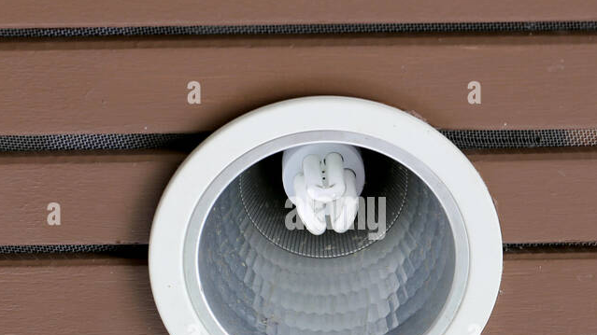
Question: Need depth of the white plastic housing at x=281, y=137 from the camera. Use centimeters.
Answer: The white plastic housing at x=281, y=137 sits about 53.3 centimeters away.

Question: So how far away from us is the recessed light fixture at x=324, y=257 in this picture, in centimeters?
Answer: It's roughly 58.4 centimeters from the lens.

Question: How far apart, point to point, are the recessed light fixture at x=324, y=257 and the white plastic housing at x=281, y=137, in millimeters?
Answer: Roughly 78 millimeters.

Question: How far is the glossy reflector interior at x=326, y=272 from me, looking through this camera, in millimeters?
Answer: Roughly 582 millimeters from the viewpoint.

